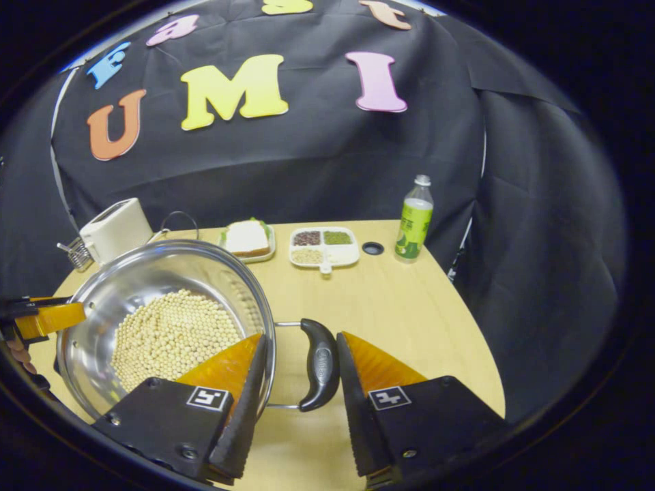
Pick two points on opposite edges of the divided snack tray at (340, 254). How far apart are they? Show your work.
Real size ~ 16.0 cm
Opposite edges: (289, 250), (359, 250)
Size in the image = 359 - 289 = 70 px
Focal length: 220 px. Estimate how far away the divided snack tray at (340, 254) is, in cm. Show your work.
Depth = focal length * real size / size in the image = 220 * 16.0 / 70 = 50.3 cm
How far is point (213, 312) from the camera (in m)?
0.22
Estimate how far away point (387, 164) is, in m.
0.63
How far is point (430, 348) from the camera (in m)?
0.27
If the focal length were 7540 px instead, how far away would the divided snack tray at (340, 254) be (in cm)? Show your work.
Depth = focal length * real size / size in the image = 7540 * 16.0 / 70 = 1723.4 cm
